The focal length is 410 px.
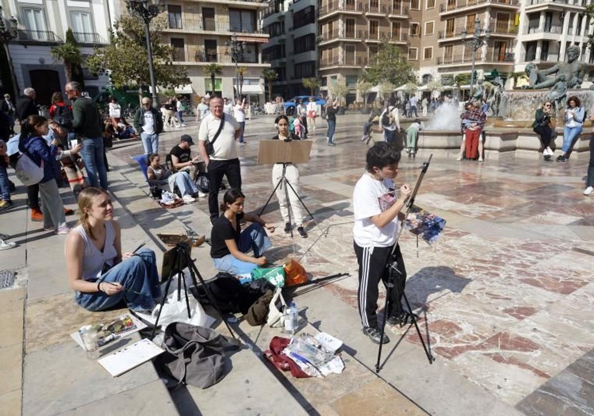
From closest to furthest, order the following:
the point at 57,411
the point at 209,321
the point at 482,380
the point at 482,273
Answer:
the point at 57,411 < the point at 482,380 < the point at 209,321 < the point at 482,273

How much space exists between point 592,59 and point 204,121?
5979cm

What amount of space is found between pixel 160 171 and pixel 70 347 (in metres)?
6.38

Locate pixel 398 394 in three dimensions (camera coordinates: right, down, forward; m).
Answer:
(0.69, 1.27, 2.80)

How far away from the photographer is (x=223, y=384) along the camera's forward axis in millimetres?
2830

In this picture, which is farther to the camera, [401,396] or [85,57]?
[85,57]

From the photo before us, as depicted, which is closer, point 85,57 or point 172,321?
point 172,321

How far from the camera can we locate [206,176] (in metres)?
8.59

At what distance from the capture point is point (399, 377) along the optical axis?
3039mm

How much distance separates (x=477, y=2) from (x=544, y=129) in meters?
41.2

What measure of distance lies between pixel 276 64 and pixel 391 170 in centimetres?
6080

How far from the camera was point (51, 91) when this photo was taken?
119 feet

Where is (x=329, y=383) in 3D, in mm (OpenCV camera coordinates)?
(234, 1262, 2984)

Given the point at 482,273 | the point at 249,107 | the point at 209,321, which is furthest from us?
the point at 249,107

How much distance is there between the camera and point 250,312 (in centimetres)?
373

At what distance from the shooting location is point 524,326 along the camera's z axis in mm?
3664

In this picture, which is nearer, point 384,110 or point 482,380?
point 482,380

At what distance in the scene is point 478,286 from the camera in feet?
14.6

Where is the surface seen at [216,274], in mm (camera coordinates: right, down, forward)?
(-876, 725, 4508)

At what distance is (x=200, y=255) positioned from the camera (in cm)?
519

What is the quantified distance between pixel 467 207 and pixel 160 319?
19.0 feet

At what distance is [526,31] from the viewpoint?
46281mm

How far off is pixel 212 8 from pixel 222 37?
298 centimetres
